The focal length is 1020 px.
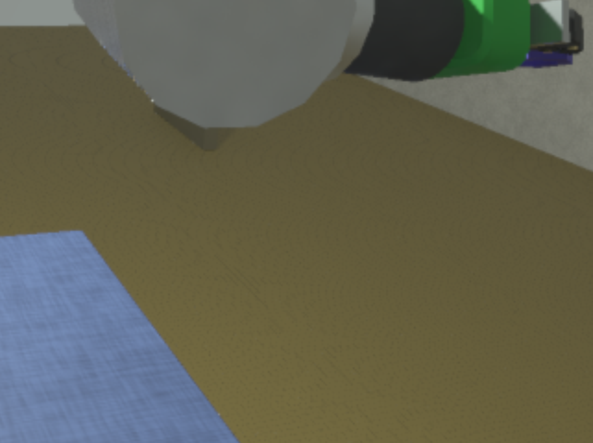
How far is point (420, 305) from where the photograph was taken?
225.9cm

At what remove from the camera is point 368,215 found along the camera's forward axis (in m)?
2.74

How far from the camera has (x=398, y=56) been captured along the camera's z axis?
0.49 meters

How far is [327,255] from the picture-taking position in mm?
2456
